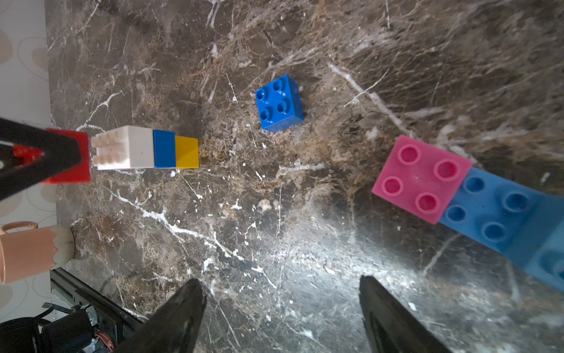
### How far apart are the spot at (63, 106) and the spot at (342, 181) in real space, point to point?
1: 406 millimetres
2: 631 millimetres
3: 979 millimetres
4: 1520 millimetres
2

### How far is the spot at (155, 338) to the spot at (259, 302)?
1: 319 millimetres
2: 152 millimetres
2

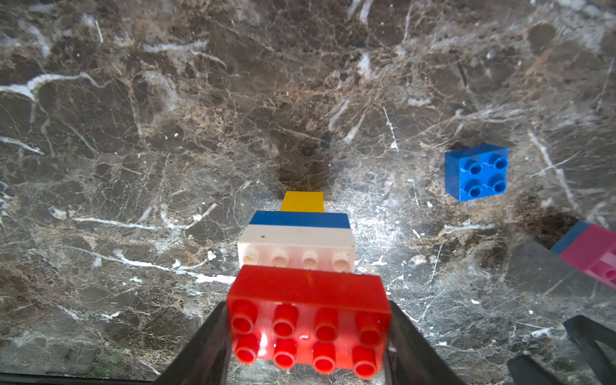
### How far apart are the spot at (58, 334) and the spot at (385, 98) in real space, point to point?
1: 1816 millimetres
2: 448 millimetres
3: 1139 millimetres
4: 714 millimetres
2

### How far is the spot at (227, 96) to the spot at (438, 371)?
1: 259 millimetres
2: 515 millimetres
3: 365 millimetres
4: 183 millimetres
4

